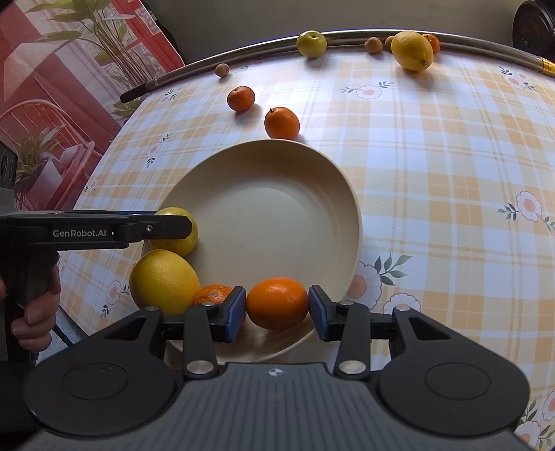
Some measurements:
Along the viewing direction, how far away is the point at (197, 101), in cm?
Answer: ~38.9 centimetres
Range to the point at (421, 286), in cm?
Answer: ~15.8 centimetres
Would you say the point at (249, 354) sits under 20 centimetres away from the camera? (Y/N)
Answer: Y
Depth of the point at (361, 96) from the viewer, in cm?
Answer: ~26.4 centimetres
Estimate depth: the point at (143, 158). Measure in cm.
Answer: ~36.3 centimetres
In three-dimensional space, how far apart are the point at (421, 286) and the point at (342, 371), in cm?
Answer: ~13.3 centimetres
